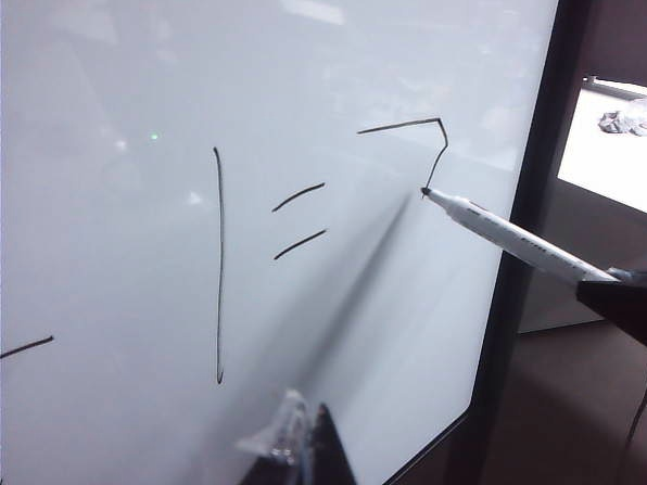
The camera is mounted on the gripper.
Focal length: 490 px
- the marker pen at (x=510, y=241) left or right of hand: right
- depth reading for the marker pen at (x=510, y=241): 27.1 centimeters
